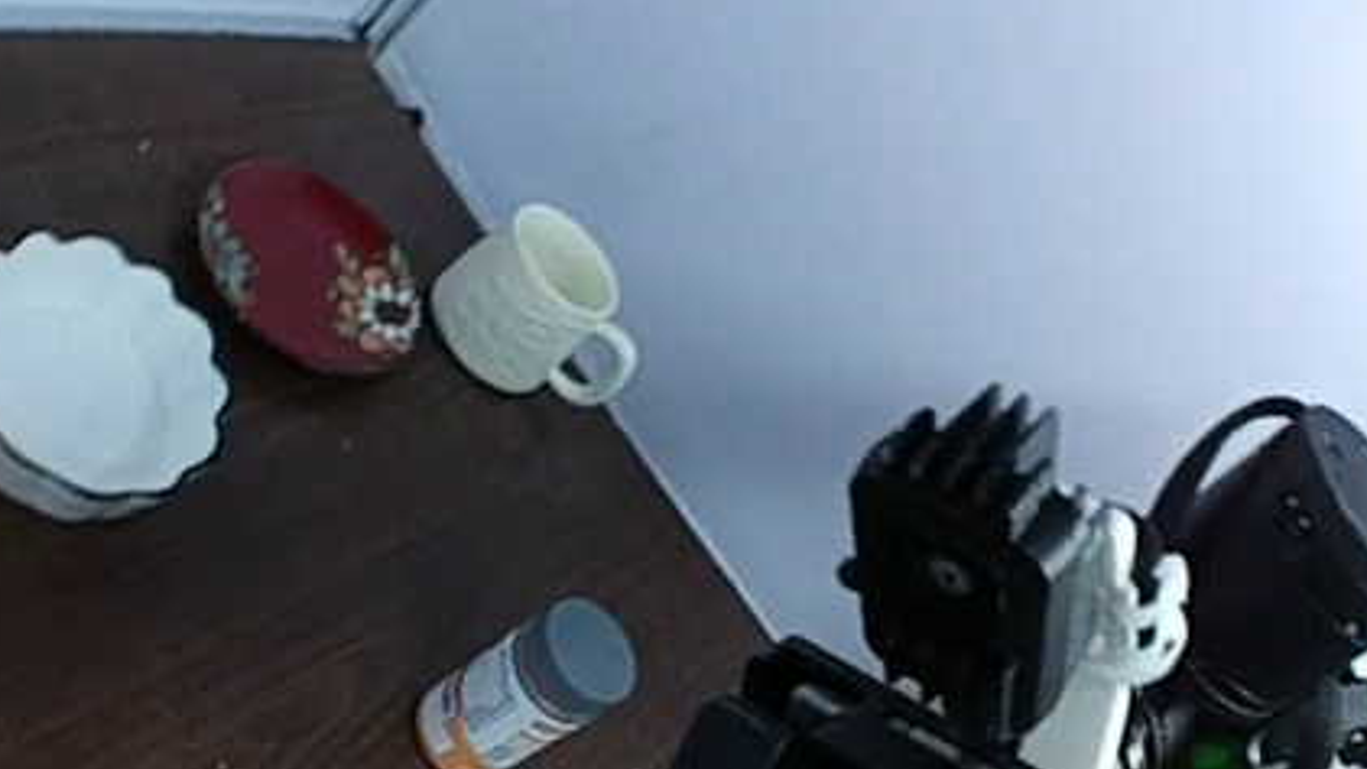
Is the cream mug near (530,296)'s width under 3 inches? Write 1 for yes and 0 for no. 0
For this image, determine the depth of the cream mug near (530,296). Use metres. 0.655
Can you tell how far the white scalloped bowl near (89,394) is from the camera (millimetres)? 425
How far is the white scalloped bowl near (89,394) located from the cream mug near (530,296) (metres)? 0.285
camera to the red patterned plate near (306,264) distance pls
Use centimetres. 60.4
